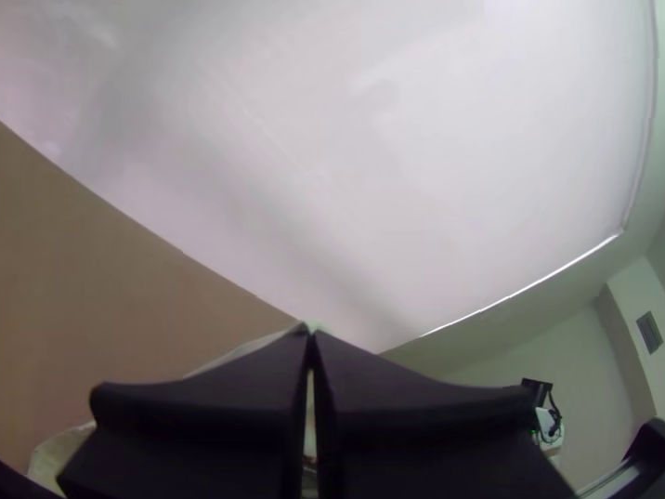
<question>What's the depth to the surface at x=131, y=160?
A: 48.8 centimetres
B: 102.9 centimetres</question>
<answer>A</answer>
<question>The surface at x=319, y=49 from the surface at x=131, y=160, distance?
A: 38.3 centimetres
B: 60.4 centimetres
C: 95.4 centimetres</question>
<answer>A</answer>
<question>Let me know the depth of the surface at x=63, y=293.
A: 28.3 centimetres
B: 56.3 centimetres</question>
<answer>A</answer>
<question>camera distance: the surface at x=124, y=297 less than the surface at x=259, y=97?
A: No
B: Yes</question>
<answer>B</answer>
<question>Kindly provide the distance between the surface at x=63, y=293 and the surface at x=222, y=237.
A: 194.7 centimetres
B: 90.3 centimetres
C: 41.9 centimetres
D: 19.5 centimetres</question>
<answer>C</answer>
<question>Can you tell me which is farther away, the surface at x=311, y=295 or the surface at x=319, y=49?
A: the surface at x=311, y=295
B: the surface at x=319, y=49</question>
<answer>A</answer>
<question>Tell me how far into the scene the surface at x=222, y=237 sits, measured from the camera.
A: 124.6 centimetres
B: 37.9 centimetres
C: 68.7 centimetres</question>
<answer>C</answer>
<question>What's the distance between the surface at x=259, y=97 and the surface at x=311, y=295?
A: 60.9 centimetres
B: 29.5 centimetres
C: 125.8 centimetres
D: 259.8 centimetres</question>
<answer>A</answer>
